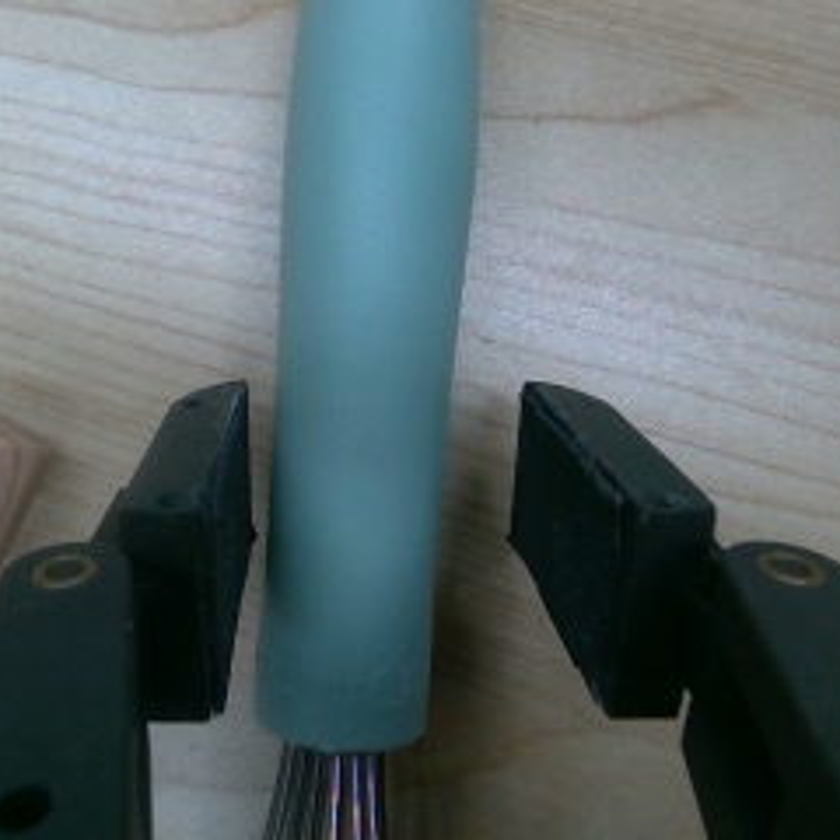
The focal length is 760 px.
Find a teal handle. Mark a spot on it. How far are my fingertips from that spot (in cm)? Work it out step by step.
Where the fingertips would meet: at (401, 464), depth ≈ 11.2 cm
Teal handle: at (383, 120), depth ≈ 7.6 cm
Ahead = object depth - fingertip depth = 7.6 - 11.2 = -3.6 cm
Right of the fingertips ≈ -0.5 cm
Down from the fingertips ≈ -3.6 cm
Total distance = √(ahead² + right² + down²) = √((-3.6)² + (-0.5)² + (-3.6)²) = 5.1 cm
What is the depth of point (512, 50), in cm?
11.3
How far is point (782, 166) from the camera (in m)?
0.11
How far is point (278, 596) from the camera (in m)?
0.08
